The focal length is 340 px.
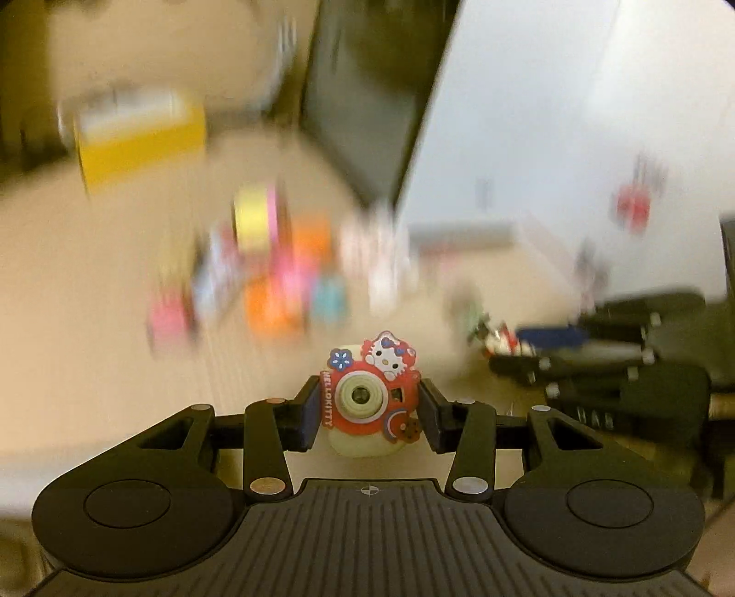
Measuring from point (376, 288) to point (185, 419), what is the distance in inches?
8.40

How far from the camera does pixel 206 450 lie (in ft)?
0.24

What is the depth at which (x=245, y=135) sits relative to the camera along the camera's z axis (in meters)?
0.46

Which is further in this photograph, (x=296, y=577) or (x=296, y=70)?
(x=296, y=70)

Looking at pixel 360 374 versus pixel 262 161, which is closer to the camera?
pixel 360 374

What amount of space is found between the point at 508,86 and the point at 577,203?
0.17m

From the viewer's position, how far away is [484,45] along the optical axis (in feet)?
0.66

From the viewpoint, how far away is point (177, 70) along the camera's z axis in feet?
1.34

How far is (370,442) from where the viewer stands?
0.12 metres

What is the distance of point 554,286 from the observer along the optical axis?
1.169 ft

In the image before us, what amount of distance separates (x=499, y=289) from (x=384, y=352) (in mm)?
230

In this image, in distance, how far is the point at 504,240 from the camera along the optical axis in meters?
0.40

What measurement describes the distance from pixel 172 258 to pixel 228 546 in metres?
0.27

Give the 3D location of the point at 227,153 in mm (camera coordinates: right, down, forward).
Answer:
(-193, -210, 413)

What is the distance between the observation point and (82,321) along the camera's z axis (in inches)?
7.75

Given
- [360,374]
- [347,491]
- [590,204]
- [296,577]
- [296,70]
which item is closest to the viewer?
[296,577]

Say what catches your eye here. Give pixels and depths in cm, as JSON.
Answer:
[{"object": "beige tabletop", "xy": [91, 285], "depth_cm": 22.0}, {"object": "white wall", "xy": [574, 114], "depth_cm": 28.8}, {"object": "yellow box", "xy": [137, 137], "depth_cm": 32.5}, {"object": "dark screen", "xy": [368, 91], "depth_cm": 30.8}]

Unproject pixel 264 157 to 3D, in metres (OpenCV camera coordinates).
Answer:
(-0.138, -0.199, 0.419)
